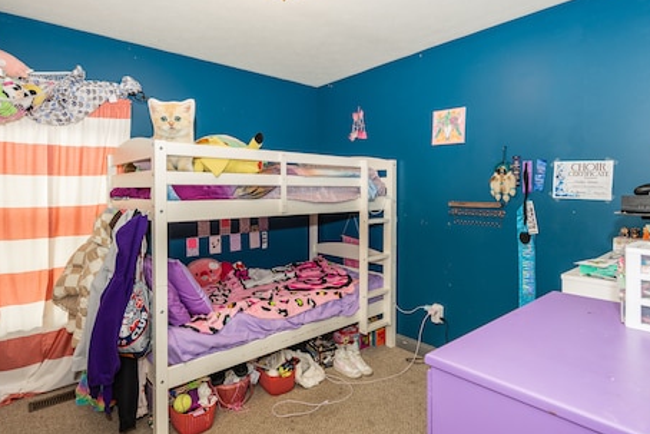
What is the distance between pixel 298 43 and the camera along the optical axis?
9.54 ft

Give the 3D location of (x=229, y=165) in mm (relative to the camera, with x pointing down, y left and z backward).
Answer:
(-296, 555, -2195)

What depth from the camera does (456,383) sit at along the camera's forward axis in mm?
964

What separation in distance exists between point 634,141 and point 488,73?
97cm

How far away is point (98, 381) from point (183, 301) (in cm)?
56

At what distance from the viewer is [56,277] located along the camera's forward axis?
8.09 ft

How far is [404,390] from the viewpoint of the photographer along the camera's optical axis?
256 cm

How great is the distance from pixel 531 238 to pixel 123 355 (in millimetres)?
2513

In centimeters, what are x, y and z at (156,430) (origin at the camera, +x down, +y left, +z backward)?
(106, 84, -187)

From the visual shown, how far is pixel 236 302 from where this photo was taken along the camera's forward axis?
2.44 metres

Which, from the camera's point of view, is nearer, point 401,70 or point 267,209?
point 267,209

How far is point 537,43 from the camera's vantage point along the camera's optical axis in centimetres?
251

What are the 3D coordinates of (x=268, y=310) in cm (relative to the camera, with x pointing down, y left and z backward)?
(59, 37, -243)

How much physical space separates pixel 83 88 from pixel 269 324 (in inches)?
77.5

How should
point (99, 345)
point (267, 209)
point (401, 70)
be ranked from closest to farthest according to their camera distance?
point (99, 345)
point (267, 209)
point (401, 70)

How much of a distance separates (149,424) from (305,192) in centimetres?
166

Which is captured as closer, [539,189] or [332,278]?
[539,189]

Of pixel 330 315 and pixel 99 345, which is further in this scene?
pixel 330 315

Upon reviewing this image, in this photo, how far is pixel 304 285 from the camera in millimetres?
2929

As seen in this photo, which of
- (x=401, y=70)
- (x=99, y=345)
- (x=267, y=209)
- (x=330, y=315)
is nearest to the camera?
(x=99, y=345)

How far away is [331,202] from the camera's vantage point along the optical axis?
2723 mm

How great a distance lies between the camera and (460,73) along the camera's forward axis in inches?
113

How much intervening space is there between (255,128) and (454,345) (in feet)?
9.63
